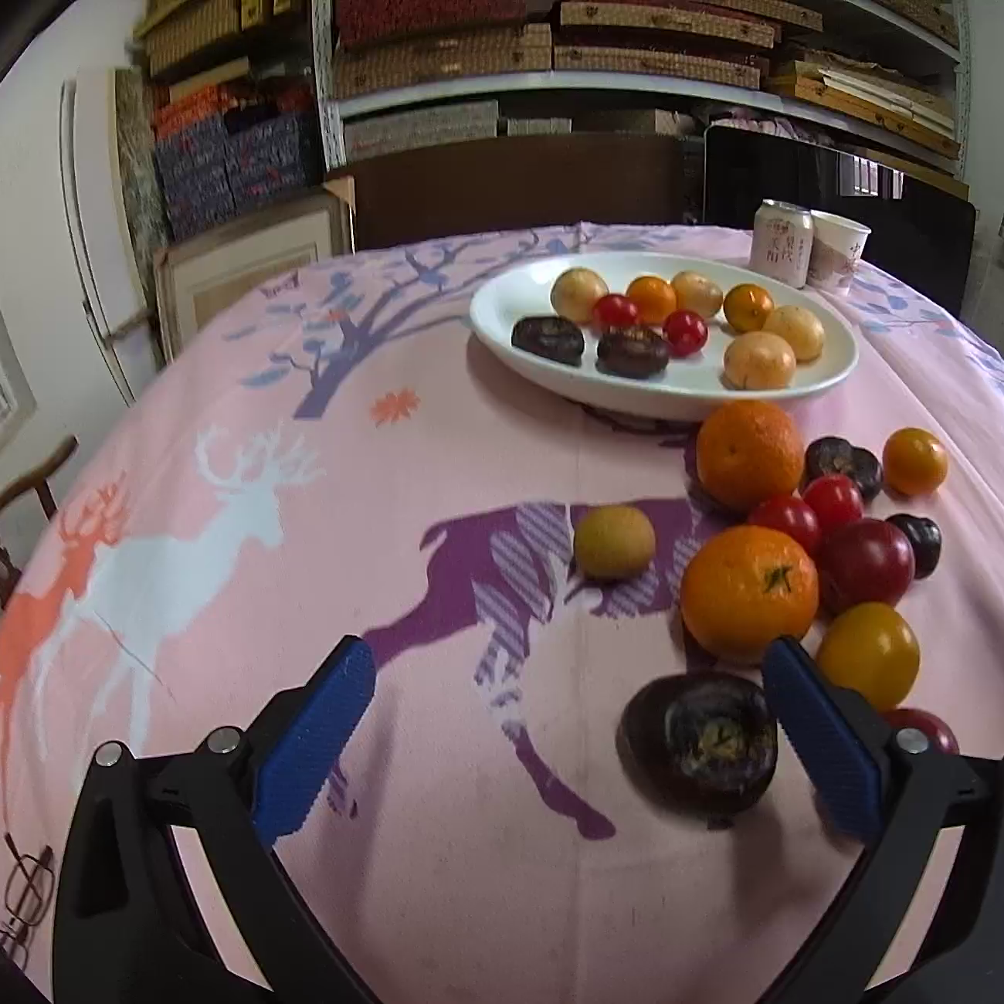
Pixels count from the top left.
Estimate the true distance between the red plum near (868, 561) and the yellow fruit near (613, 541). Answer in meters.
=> 0.090 metres
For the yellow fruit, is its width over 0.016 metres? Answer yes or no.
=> yes
